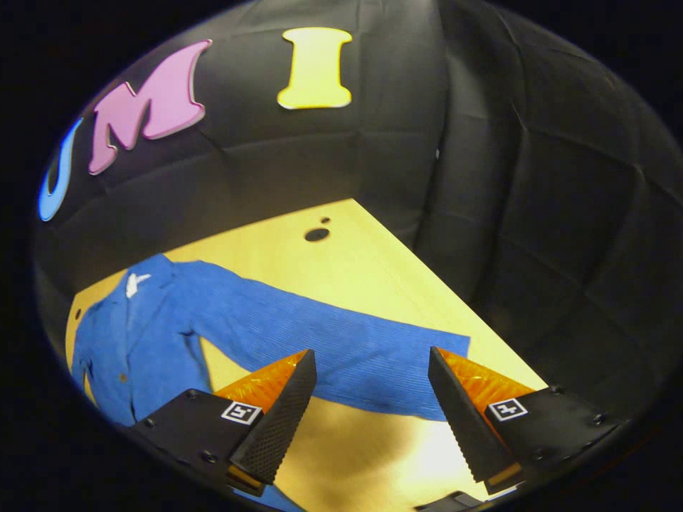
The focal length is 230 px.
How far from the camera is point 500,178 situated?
45.9 centimetres

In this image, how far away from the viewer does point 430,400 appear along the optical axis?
0.17 meters

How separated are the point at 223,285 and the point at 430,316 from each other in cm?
33.5

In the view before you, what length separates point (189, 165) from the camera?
391mm

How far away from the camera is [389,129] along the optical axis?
0.51m

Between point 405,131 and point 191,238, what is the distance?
0.66 metres

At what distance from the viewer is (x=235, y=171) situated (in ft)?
1.48

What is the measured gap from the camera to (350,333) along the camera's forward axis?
26.2 centimetres

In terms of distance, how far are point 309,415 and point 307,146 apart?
1.833 feet

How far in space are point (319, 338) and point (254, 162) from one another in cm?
43.9

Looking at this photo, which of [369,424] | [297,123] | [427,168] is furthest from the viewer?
[427,168]

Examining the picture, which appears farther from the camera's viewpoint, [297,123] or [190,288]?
[297,123]

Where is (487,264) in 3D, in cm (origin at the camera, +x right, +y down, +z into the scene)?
(43.8, 2.6, 58.9)

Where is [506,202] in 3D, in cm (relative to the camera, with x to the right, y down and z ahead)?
(42.3, -16.4, 46.6)

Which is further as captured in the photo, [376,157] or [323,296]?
[376,157]

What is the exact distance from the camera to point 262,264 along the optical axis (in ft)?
1.32

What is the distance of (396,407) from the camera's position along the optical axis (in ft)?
0.57

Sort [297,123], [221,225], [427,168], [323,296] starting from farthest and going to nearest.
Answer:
[427,168] → [221,225] → [297,123] → [323,296]

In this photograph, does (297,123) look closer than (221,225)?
Yes

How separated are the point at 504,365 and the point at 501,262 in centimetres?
45.9

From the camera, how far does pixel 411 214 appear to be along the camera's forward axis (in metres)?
0.74

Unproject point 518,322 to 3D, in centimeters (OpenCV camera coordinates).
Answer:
(53.5, 23.2, 51.9)

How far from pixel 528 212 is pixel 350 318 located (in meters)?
0.51
